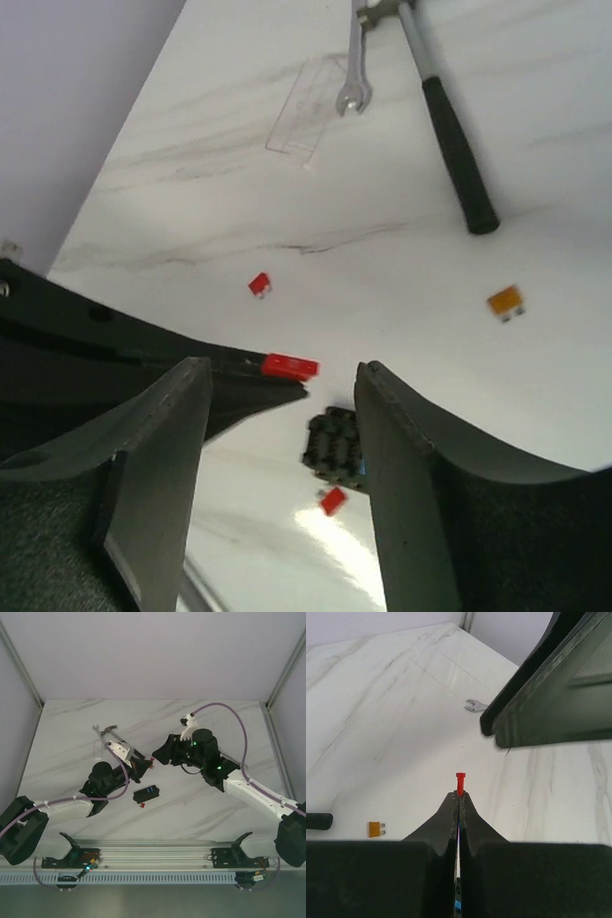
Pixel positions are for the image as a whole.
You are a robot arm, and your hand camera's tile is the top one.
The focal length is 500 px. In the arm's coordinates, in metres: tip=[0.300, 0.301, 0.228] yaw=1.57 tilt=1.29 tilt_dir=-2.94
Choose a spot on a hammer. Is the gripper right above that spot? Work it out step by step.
Hammer: at (442, 109)
Going straight down, the gripper lands at: (473, 434)
Offset right in the image ≈ 0.014 m (as if seen from straight overhead; perspective puts the point's pixel left of the landing spot)
Offset up in the image ≈ 0.230 m
Image right, in the arm's axes = (cos(yaw), sin(yaw)) = (cos(1.57), sin(1.57)) = (0.001, 1.000)
Image up, in the arm's axes = (-sin(yaw), cos(yaw)) = (-1.000, 0.001)
Move = offset right × image right + offset up × image up = 0.014 × (0.001, 1.000) + 0.230 × (-1.000, 0.001) = (-0.230, 0.014) m
New position = tip + move = (0.300, 0.301) + (-0.230, 0.014) = (0.070, 0.315) m
Distance to move = √((-0.230)² + 0.014²) = 0.230 m
Lined up (within 0.02 m)? 0.230 ≥ 0.02, so no
